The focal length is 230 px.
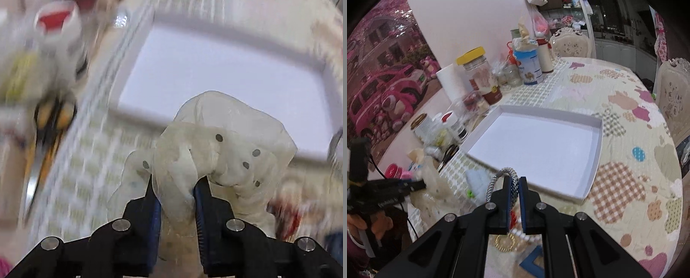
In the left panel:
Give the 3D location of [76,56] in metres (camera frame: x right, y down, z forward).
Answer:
(-0.117, -0.098, 0.253)

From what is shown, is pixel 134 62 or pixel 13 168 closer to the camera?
pixel 13 168

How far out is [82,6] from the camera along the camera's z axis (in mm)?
304

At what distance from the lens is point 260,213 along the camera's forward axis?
116 mm

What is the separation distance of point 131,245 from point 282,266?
5.2 cm

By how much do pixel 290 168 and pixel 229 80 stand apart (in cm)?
15.4

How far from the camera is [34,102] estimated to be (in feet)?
0.87

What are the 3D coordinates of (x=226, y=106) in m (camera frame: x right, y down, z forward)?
(0.028, -0.017, 0.116)

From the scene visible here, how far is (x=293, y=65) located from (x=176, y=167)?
0.37 meters

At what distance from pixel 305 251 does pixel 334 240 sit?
23.4 centimetres

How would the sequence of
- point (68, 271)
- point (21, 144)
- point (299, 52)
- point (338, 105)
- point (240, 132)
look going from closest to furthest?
1. point (68, 271)
2. point (240, 132)
3. point (21, 144)
4. point (338, 105)
5. point (299, 52)

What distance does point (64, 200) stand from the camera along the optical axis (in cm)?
22.7

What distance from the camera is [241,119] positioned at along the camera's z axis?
0.367 feet

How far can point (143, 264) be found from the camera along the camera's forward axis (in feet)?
0.21

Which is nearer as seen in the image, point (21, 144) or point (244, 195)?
point (244, 195)

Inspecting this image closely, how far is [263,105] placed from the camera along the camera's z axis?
31.6 cm

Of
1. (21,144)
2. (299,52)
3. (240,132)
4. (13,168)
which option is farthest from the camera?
(299,52)

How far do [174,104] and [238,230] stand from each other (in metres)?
0.24

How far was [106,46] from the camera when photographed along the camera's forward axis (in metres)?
0.34

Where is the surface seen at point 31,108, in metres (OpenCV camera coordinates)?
(-0.181, -0.036, 0.262)

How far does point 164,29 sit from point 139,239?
0.36 metres

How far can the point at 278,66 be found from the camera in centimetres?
36.1
